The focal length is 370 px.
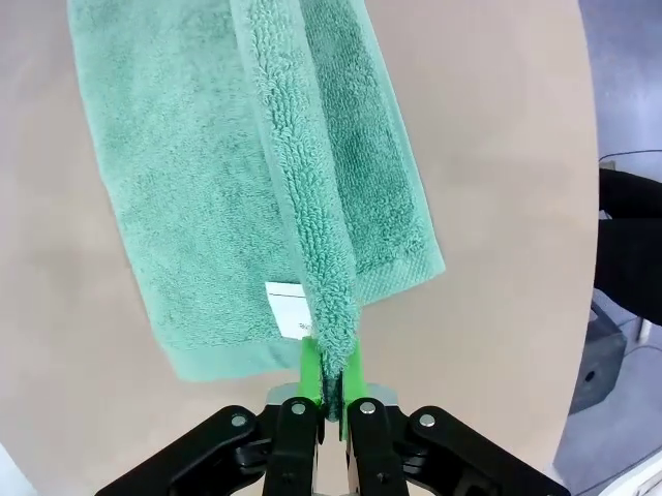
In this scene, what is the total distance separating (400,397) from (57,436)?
31.4 cm

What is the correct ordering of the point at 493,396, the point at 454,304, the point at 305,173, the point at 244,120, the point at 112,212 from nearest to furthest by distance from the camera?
the point at 305,173, the point at 244,120, the point at 112,212, the point at 454,304, the point at 493,396

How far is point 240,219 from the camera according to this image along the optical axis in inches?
7.78

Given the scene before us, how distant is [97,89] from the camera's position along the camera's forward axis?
0.163 metres

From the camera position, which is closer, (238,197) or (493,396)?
(238,197)

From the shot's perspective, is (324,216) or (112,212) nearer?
(324,216)

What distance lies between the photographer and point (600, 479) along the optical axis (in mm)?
1694

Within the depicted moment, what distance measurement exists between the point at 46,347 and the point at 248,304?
0.595 ft

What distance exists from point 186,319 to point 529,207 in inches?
8.75

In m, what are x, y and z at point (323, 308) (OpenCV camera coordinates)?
(-0.003, 0.018, 0.128)

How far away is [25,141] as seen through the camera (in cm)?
17.8

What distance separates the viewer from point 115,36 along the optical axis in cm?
15.3

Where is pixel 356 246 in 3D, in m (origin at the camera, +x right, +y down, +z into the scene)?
(0.012, -0.005, 0.199)

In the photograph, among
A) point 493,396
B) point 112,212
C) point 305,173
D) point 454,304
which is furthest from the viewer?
point 493,396

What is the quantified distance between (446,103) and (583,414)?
1.956 meters

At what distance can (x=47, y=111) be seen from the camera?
0.174m

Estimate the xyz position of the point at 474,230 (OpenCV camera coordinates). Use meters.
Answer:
(0.085, -0.015, 0.215)

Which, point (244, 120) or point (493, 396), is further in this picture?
point (493, 396)

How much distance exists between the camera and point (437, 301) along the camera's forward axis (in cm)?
22.7

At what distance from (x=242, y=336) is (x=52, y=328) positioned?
15.6cm

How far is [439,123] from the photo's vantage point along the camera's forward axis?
0.640 feet

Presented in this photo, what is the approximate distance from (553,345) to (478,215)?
0.421ft

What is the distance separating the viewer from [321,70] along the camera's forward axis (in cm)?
16.8
